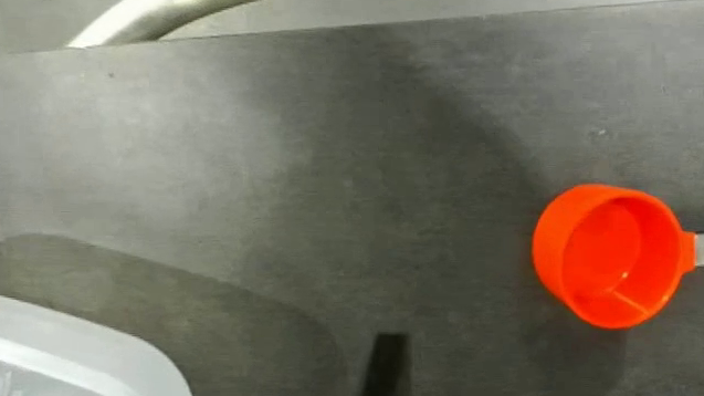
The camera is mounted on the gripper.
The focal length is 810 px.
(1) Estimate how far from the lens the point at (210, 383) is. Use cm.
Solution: 37.6cm
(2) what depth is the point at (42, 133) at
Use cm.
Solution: 37.3cm
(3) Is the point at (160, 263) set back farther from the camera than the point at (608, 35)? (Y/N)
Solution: Y
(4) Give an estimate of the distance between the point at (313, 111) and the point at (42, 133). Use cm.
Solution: 11.6cm
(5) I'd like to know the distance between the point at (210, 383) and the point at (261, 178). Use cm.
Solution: 9.7cm
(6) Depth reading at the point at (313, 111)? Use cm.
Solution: 34.9cm
